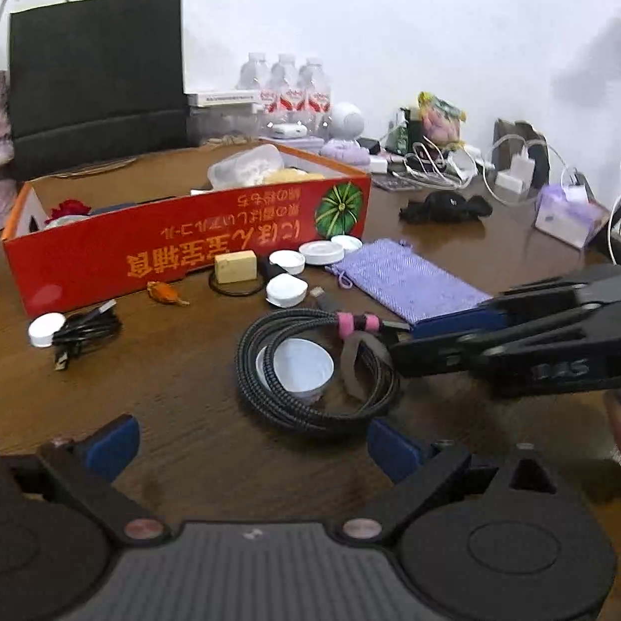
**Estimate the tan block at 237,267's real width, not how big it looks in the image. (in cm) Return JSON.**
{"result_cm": 2.4}

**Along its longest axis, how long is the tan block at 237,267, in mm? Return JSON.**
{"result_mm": 35}

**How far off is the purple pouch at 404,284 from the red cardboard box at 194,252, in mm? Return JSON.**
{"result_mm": 175}

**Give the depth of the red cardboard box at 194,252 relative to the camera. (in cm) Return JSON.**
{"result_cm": 29.0}

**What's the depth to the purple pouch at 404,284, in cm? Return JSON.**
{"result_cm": 29.2}

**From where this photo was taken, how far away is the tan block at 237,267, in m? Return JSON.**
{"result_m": 0.290}

